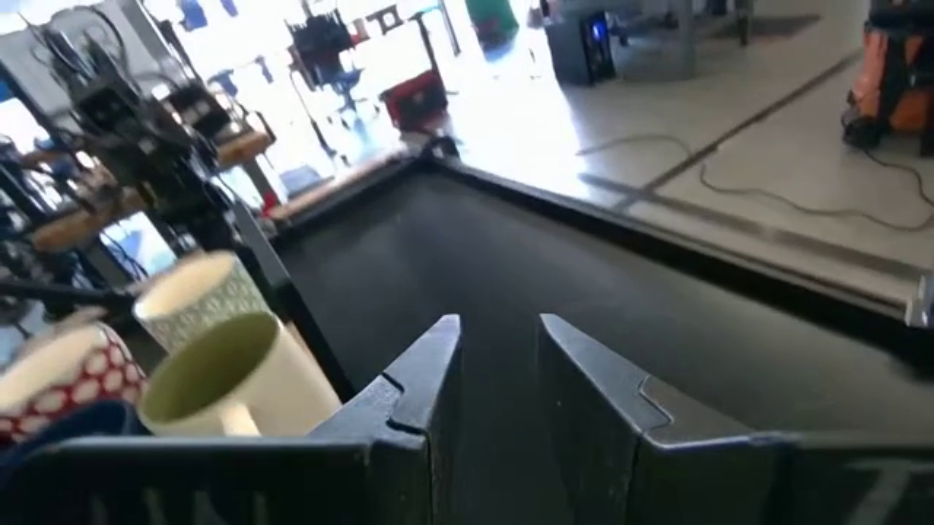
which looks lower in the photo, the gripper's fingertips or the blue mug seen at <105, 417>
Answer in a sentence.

In the photo, the blue mug seen at <105, 417> appears lower than the gripper's fingertips.

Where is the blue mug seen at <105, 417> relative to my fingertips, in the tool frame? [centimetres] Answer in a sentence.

Move 24.4 cm left, 14.6 cm down and 15.4 cm forward.

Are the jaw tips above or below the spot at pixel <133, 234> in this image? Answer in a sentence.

In the image, the jaw tips are below the spot at pixel <133, 234>.

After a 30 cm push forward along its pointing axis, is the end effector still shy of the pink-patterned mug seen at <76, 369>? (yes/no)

No

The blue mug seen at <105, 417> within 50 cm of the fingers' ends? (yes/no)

Yes

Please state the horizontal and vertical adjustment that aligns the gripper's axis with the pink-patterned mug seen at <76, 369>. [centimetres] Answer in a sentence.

Jog 26.3 cm left and 11.6 cm down.

